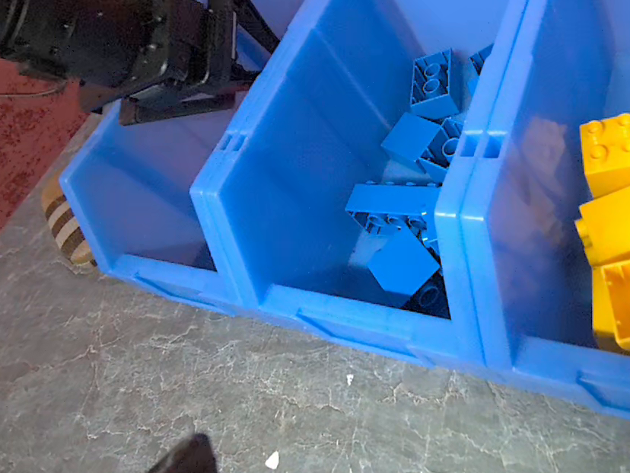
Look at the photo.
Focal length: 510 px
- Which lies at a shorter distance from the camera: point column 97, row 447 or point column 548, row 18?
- point column 548, row 18
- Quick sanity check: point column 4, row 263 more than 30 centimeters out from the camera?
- yep
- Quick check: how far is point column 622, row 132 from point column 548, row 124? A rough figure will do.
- approx. 5 centimeters
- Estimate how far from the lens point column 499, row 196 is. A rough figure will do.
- approx. 18 centimeters
